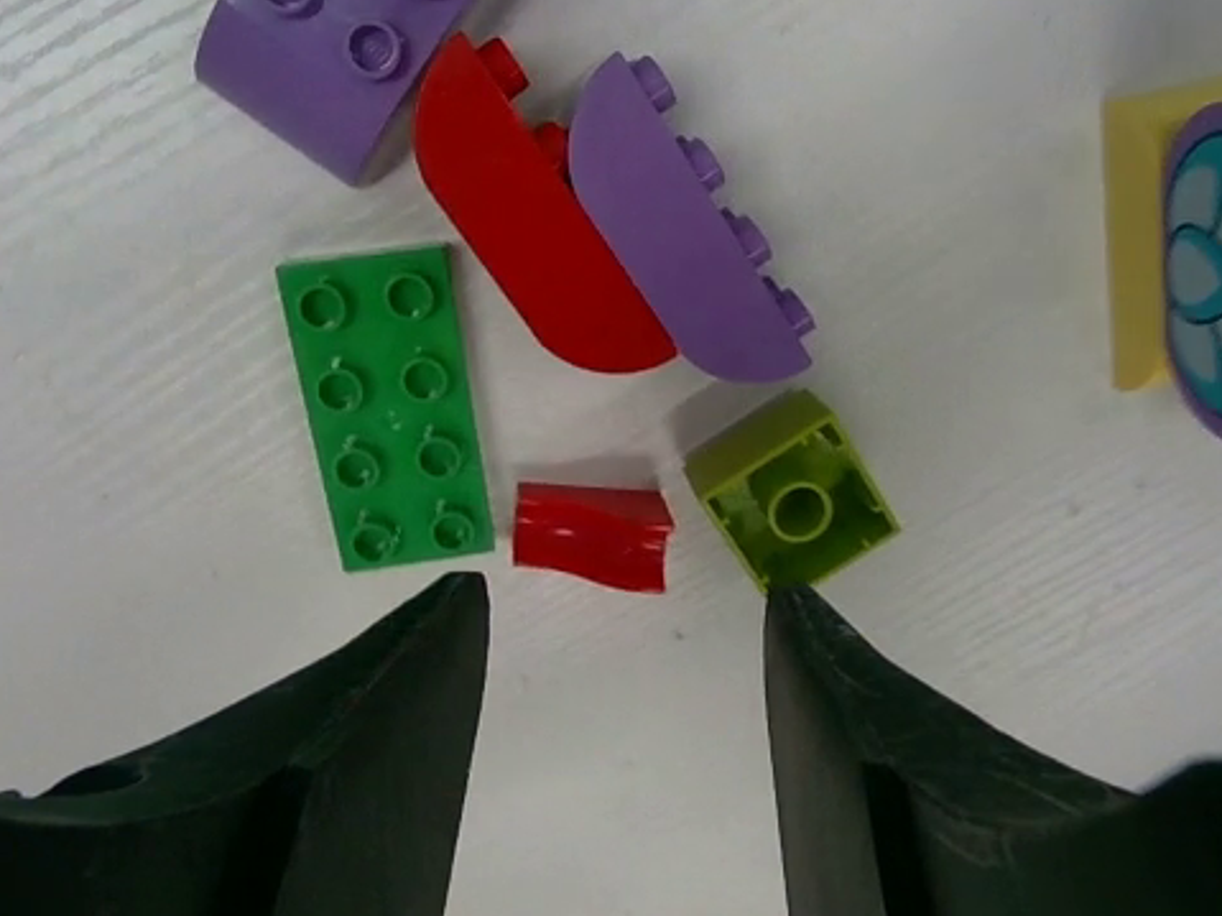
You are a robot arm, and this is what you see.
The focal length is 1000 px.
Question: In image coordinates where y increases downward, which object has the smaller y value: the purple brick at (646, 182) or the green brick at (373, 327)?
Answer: The purple brick.

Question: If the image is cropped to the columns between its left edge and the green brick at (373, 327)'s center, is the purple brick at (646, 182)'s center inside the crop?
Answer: No.

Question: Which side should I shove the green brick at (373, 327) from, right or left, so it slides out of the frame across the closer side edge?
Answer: Right.

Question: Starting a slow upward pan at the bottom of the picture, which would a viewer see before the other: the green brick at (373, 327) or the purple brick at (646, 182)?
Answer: The green brick.

